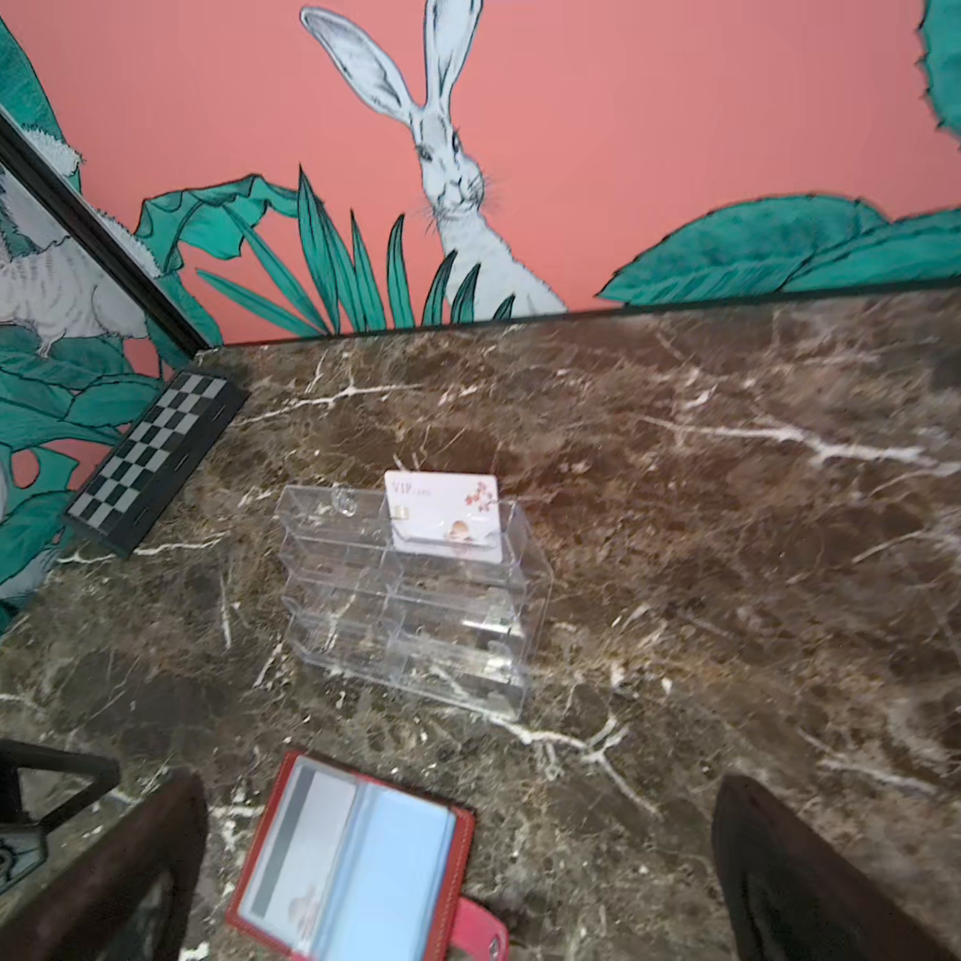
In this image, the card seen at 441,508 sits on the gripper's left.
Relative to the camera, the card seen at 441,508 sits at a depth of 14.2 in.
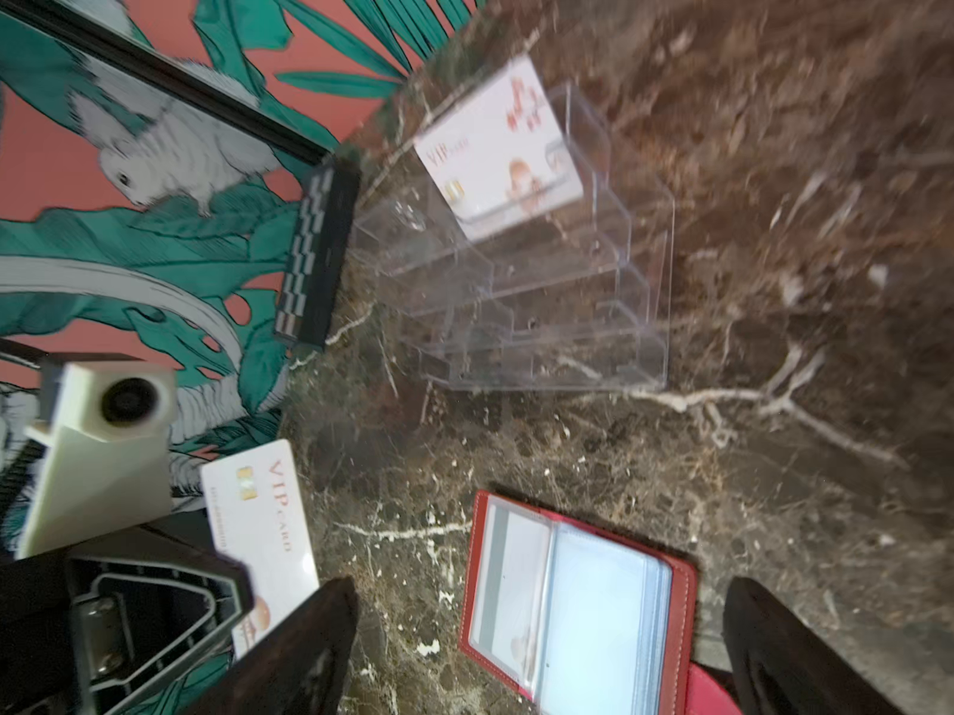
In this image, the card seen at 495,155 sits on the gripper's left.
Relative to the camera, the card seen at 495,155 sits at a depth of 7.7 in.
